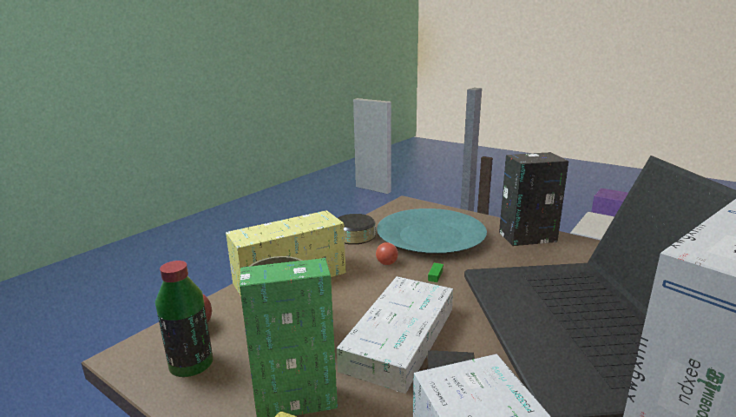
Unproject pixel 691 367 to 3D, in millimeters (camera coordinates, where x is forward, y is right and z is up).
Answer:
(241, 162, -79)

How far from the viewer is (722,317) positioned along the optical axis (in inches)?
8.85

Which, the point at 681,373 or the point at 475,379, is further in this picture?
the point at 475,379

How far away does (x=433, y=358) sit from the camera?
585mm

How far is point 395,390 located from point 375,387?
24 millimetres

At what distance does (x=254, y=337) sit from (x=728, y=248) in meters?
0.40

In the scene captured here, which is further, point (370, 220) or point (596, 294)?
point (370, 220)

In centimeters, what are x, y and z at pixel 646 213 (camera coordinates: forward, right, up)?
(74.2, 42.9, -0.7)

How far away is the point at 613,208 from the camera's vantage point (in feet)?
8.37

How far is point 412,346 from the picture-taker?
1.929 ft

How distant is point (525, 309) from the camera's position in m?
0.70

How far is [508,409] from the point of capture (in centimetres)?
29.5

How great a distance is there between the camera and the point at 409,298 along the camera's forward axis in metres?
0.69

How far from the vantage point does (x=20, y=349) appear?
7.015ft

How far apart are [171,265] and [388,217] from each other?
52.9cm

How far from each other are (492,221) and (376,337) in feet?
1.71

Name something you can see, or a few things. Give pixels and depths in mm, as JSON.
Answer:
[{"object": "block", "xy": [435, 272], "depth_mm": 809}, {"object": "box", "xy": [533, 198], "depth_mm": 895}, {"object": "plate", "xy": [431, 230], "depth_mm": 991}, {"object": "bottle", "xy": [183, 321], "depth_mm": 571}]

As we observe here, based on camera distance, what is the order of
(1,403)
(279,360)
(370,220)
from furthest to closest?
(1,403) → (370,220) → (279,360)
